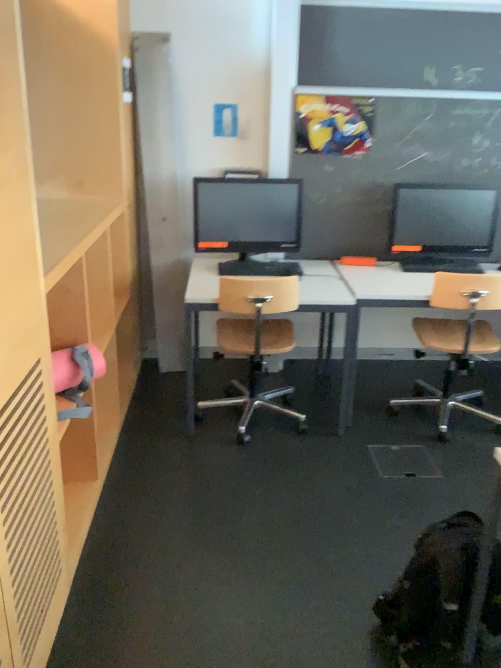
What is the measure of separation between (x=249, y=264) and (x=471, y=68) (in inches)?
68.3

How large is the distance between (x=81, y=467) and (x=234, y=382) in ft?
4.16

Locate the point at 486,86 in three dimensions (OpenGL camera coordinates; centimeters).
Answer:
(132, 138, -352)

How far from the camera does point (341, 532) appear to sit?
2.48m

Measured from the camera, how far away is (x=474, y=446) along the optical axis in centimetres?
314

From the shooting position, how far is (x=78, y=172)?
10.7 feet

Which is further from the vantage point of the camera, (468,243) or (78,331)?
(468,243)

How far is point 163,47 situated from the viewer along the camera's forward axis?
3532mm

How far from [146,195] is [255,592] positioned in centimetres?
244

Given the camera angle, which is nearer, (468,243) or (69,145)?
(69,145)

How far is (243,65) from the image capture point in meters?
3.58

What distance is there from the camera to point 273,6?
328 cm

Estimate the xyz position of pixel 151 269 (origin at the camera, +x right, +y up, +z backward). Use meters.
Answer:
(-0.61, 0.40, -3.91)

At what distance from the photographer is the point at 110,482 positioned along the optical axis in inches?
109

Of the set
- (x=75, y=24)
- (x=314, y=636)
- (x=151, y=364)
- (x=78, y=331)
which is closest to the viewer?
(x=314, y=636)

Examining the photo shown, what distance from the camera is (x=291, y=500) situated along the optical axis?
2682mm

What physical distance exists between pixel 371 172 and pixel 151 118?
1292 millimetres

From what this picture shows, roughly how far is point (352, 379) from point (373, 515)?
131 centimetres

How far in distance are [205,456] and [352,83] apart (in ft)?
7.12

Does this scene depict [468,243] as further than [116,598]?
Yes

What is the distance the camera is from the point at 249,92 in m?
3.62

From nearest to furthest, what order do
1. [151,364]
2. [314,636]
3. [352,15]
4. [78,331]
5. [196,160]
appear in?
[314,636], [78,331], [352,15], [196,160], [151,364]

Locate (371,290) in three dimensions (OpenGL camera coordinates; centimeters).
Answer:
(61, 22, -317)
